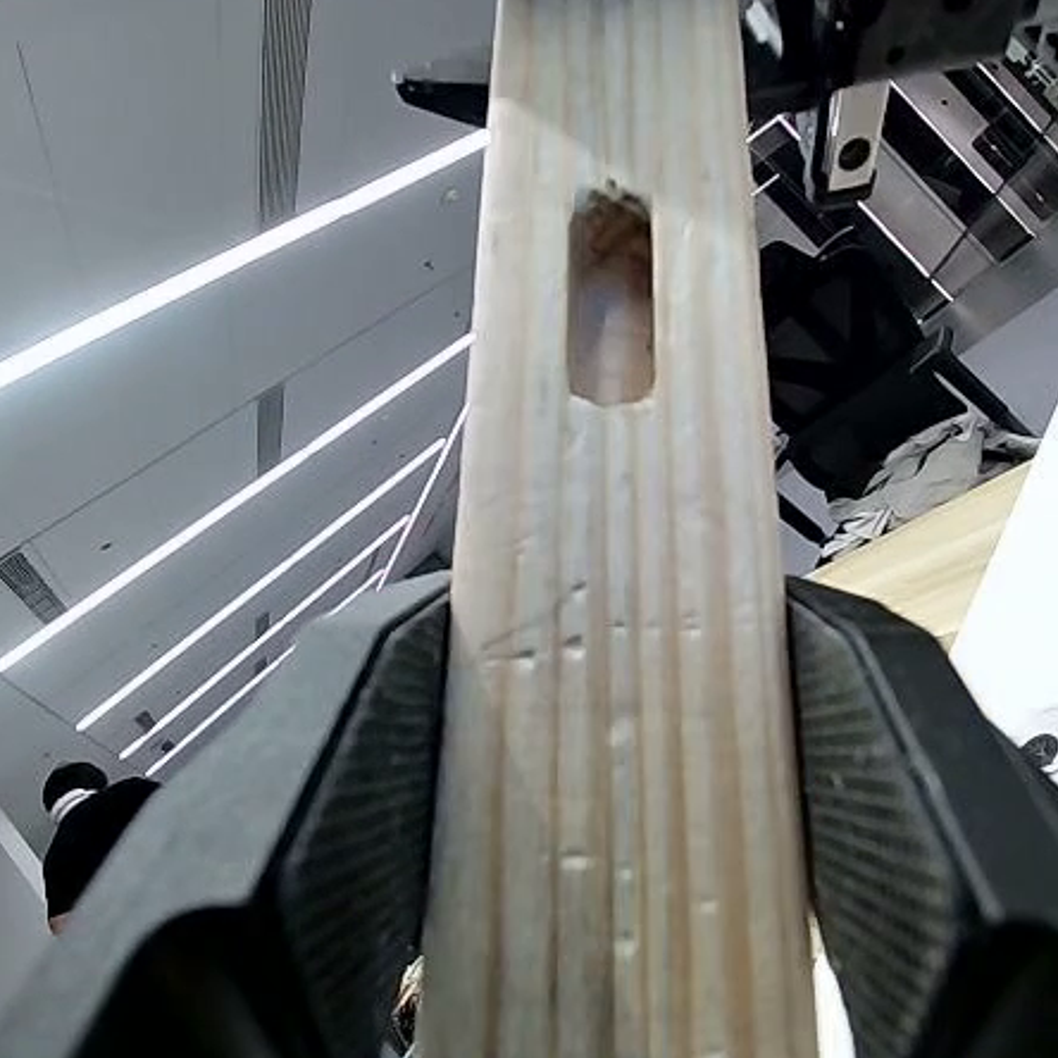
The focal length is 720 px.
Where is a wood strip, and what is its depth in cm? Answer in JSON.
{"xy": [615, 937], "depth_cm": 7.1}
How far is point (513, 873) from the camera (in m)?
0.072
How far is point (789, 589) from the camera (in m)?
0.086
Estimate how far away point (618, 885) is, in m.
0.072
